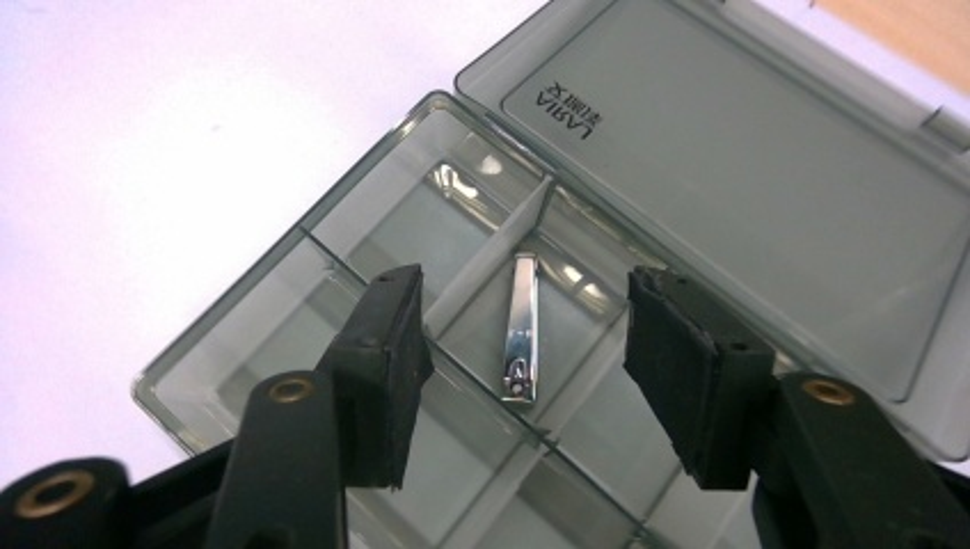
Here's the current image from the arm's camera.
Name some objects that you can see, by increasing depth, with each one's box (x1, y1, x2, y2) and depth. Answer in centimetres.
silver nail clipper: [503, 252, 538, 405]; 17.8 cm
clear plastic compartment box: [135, 0, 970, 547]; 19.8 cm

